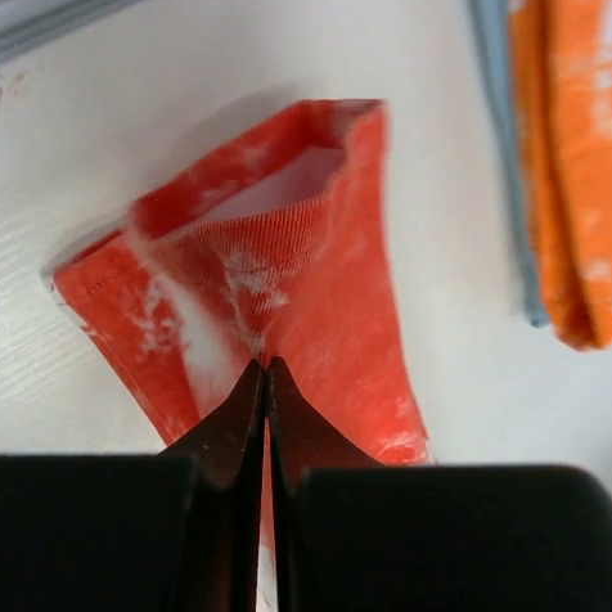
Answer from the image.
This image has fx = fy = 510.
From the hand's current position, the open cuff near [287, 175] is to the right.
